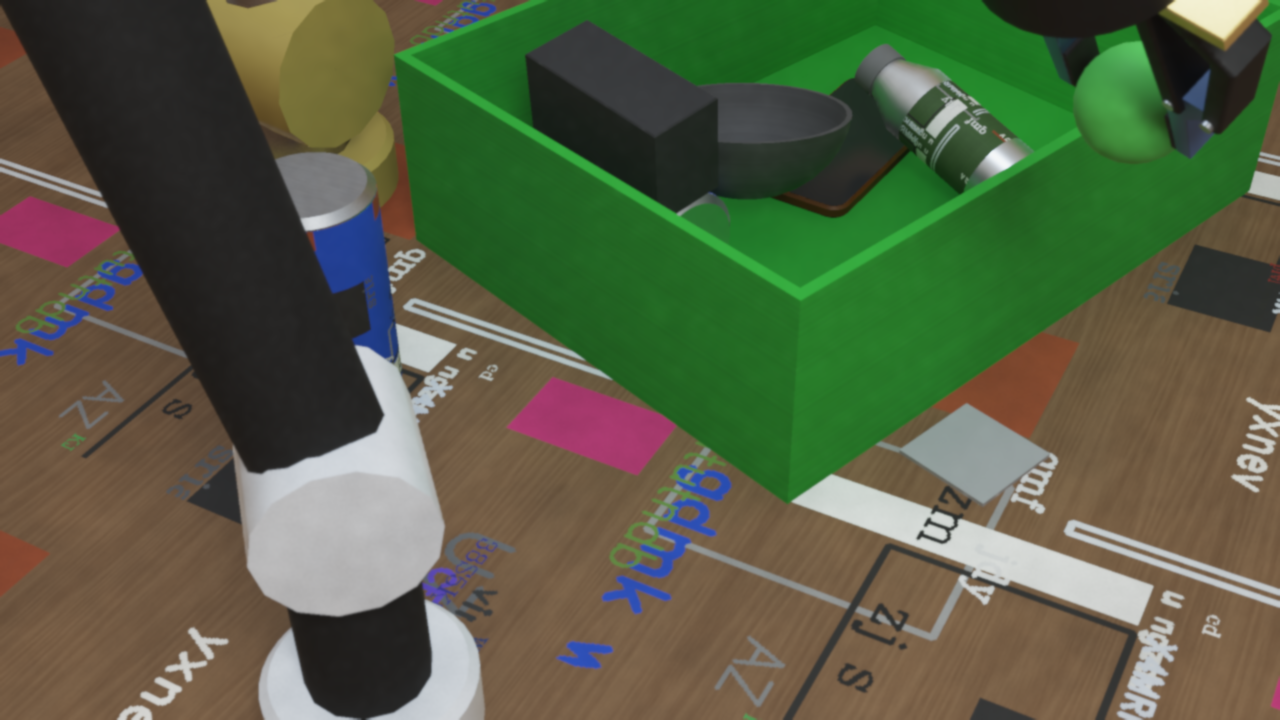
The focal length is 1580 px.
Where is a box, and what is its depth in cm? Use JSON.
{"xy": [625, 114], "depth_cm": 78.2}
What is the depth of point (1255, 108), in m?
0.90
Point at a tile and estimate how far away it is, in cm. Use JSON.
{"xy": [974, 454], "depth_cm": 76.8}
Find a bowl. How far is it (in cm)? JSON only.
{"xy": [774, 122], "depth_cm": 92.4}
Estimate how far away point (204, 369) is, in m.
0.50
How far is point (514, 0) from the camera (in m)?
1.16
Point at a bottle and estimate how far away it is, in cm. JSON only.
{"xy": [938, 120], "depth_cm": 91.1}
